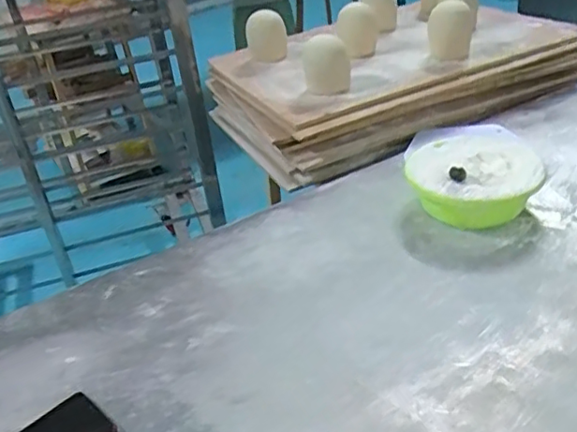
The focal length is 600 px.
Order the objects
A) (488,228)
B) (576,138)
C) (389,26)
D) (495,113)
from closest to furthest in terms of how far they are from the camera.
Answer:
(488,228)
(576,138)
(495,113)
(389,26)

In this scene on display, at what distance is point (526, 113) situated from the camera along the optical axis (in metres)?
1.05

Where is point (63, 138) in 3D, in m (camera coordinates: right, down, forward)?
(-0.840, -0.290, 2.228)

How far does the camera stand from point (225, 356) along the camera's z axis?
24.94 inches

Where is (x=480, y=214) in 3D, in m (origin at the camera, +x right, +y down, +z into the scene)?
(0.235, -0.002, 0.742)

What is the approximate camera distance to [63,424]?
56.7 centimetres

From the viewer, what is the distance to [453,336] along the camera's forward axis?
24.63 inches

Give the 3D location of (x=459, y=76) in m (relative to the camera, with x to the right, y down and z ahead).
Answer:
(0.298, -0.243, 1.050)

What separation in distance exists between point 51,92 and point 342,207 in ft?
5.75

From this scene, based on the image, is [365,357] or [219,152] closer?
[365,357]

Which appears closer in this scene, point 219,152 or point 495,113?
point 495,113

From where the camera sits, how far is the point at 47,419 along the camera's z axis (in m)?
0.58

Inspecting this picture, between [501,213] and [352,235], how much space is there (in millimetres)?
186

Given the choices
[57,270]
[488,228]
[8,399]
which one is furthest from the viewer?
[57,270]

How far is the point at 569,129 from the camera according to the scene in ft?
3.23

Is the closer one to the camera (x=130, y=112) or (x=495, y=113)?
(x=495, y=113)

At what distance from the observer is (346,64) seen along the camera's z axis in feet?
3.34

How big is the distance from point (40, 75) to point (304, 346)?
2.18 m

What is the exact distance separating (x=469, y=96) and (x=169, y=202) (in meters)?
1.52

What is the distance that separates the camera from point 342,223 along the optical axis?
32.24 inches

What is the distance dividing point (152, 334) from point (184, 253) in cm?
14.5

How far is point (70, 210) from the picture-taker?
7.603 ft

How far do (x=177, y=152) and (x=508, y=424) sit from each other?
2005mm
